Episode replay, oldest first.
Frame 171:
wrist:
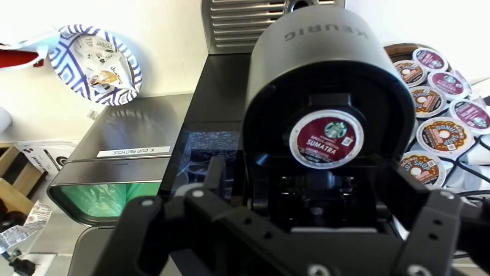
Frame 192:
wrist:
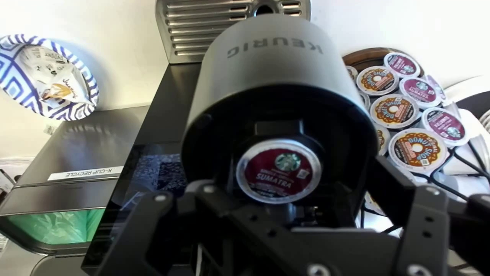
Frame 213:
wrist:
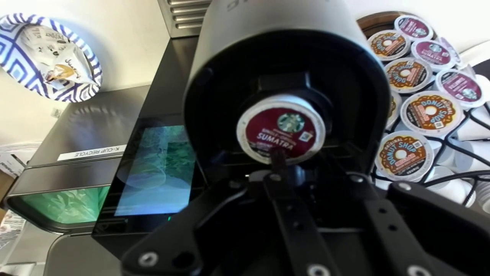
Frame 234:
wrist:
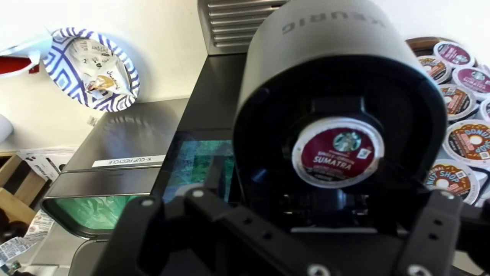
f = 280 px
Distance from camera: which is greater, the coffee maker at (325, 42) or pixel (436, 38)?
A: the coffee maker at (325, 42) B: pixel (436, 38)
B
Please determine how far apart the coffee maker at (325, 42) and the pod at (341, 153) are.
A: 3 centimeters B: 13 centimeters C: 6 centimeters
C
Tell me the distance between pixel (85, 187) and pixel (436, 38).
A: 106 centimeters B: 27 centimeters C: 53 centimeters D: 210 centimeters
C
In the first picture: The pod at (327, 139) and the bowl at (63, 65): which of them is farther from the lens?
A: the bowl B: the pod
A
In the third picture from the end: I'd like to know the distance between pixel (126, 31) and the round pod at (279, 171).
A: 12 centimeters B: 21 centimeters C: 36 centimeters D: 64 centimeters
C
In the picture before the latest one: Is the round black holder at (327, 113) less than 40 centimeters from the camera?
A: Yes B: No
A
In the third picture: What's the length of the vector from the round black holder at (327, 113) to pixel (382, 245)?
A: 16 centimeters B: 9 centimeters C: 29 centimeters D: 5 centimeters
B
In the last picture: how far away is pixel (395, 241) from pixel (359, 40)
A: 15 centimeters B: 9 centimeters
B
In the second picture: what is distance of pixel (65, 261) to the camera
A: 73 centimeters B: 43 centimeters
B
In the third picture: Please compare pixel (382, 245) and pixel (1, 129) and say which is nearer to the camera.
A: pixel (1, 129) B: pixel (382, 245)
B
